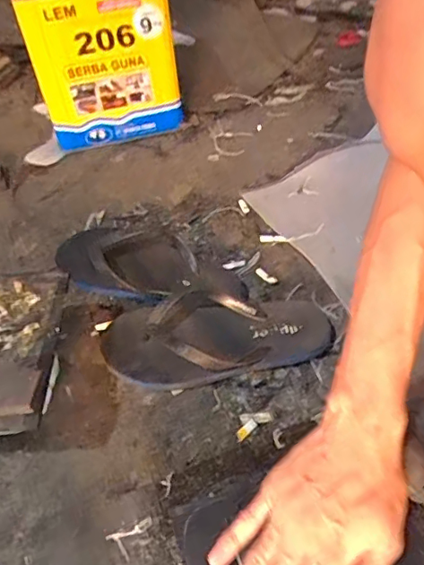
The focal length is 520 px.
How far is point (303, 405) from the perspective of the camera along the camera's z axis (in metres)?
0.554

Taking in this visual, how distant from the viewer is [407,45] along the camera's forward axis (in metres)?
0.210

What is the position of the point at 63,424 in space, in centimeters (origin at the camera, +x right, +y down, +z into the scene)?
(-16.0, 15.4, 56.3)

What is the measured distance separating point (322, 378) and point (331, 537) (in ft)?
0.737

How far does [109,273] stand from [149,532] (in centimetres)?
32.5

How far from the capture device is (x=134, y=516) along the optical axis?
438 mm

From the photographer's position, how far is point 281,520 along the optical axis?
0.385 metres

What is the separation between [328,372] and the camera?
1.910 feet

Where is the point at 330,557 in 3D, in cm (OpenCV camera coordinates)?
(8.4, 19.6, 36.3)

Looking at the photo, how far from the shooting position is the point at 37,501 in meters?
0.508

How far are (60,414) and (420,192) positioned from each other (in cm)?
42.9

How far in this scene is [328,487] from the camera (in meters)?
0.386

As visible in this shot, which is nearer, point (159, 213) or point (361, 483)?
point (361, 483)

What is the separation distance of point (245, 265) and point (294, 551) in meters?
0.405

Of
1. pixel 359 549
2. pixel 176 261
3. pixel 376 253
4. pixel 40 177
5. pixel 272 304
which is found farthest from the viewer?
pixel 40 177

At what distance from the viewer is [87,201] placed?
0.835 m

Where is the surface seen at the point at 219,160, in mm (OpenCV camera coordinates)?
(13, -211, 902)

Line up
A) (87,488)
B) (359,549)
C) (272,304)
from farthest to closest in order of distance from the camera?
(272,304)
(87,488)
(359,549)

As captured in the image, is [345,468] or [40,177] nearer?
[345,468]

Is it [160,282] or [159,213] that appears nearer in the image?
[160,282]

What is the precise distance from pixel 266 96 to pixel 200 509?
2.817ft

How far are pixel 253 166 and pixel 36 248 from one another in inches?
14.83

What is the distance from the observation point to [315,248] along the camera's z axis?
68.7cm
